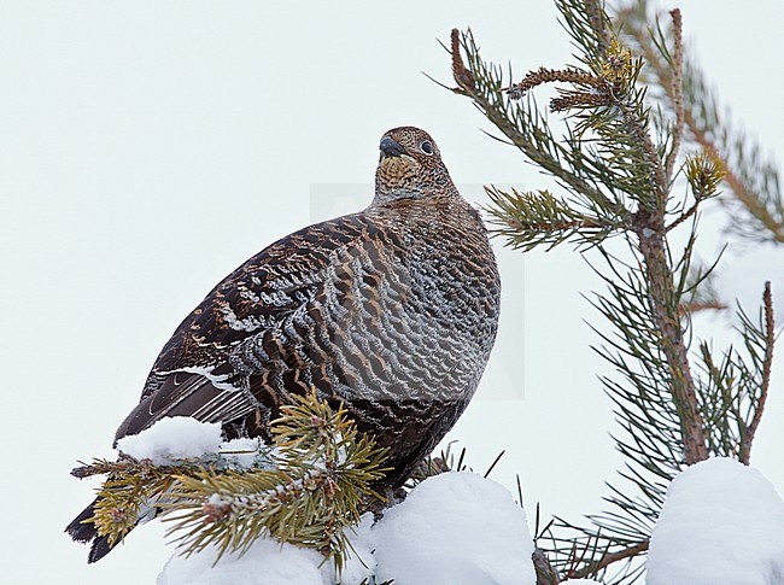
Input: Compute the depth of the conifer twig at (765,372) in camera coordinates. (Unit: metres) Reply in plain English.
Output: The range from the camera to the conifer twig at (765,372) is 0.967 m.
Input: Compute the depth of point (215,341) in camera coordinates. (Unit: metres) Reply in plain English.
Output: The range from the camera to point (215,341) is 0.903 m.
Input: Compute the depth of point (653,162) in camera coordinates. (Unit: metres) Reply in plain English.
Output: The range from the camera to point (653,162) is 0.938 m.
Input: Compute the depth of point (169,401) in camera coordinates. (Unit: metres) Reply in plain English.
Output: The range from the camera to point (169,401) is 0.888 m.
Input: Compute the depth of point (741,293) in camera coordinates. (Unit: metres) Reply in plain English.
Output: The range from the camera to point (741,293) is 1.168 m.
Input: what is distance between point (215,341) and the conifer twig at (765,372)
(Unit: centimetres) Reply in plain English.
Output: Point (215,341) and the conifer twig at (765,372) sit about 38.5 cm from each other.
